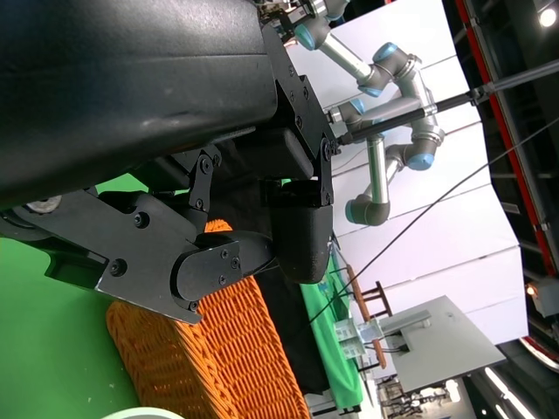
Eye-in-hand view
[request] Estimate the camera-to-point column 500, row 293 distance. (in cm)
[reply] 200.9
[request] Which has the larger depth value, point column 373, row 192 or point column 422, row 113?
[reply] point column 373, row 192
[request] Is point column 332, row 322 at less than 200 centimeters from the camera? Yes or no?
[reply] Yes
